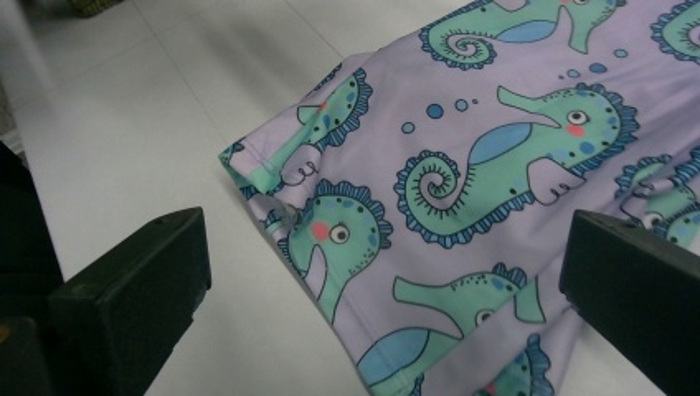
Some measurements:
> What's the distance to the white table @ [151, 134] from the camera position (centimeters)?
The camera is 22.2 centimeters from the white table @ [151, 134].
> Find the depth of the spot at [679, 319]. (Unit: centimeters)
It's roughly 6.4 centimeters from the lens.
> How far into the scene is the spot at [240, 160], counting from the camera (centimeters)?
Close to 16.8 centimeters.
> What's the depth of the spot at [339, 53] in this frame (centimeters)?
23.5 centimeters, roughly.
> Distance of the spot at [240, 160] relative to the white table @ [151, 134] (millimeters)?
They're about 93 millimeters apart.
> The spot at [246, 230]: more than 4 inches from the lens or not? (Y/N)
Y
